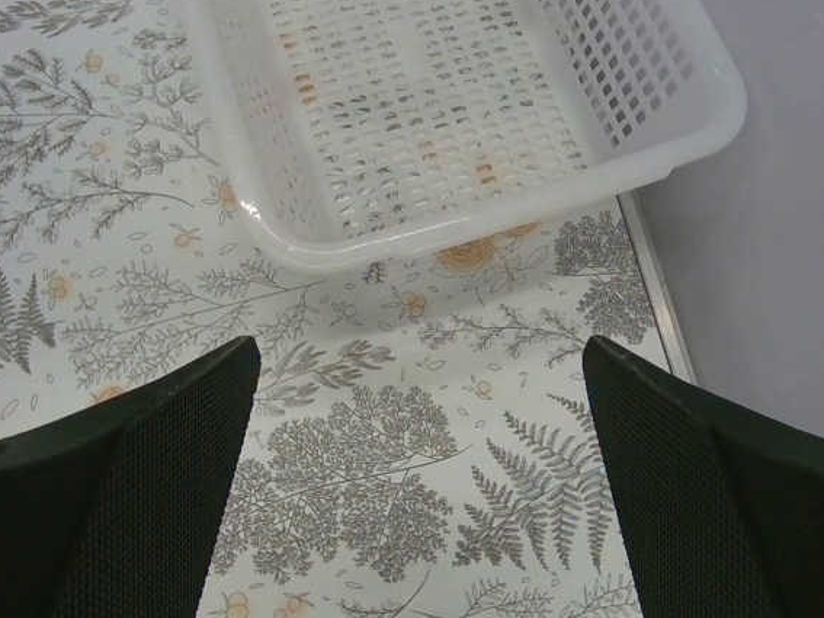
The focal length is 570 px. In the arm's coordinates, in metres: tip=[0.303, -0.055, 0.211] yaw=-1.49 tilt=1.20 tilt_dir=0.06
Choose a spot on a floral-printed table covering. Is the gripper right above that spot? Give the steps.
Floral-printed table covering: at (422, 476)
Spot straight below the gripper: (403, 417)
Gap right in the picture ≈ 0.011 m
Gap up in the picture ≈ -0.033 m
Picture right, in the arm's axes = (cos(yaw), sin(yaw)) = (cos(-1.49), sin(-1.49)) = (0.081, -0.997)
Picture up, in the arm's axes = (-sin(yaw), cos(yaw)) = (0.997, 0.081)
Move = gap right × picture right + gap up × picture up = 0.011 × (0.081, -0.997) + (-0.033) × (0.997, 0.081) = (-0.032, -0.014) m
Target = tip + move = (0.303, -0.055) + (-0.032, -0.014) = (0.271, -0.069) m
Length of the move = √((-0.032)² + (-0.014)²) = 0.035 m
Lined up (within 0.02 m)? 0.035 ≥ 0.02, so no
